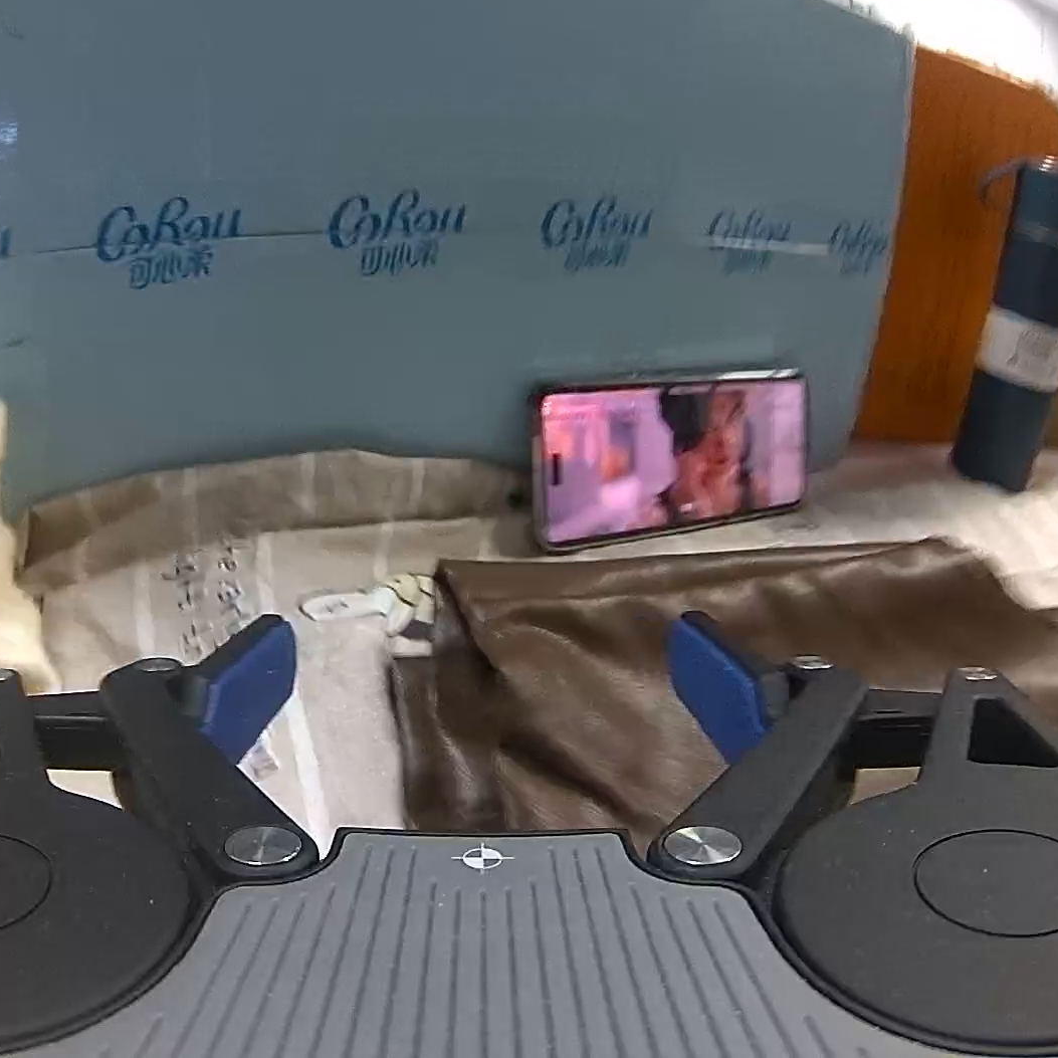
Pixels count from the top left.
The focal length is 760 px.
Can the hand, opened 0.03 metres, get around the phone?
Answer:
No
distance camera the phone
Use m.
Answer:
0.347 metres
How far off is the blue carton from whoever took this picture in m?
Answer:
0.263 metres
